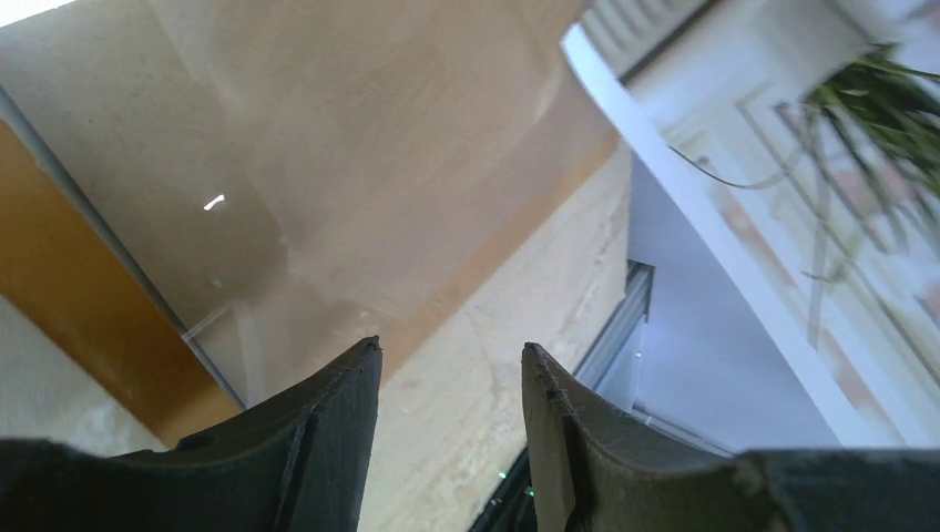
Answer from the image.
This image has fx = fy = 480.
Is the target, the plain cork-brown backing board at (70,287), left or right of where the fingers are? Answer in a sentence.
Relative to the end effector, the plain cork-brown backing board at (70,287) falls on the left.
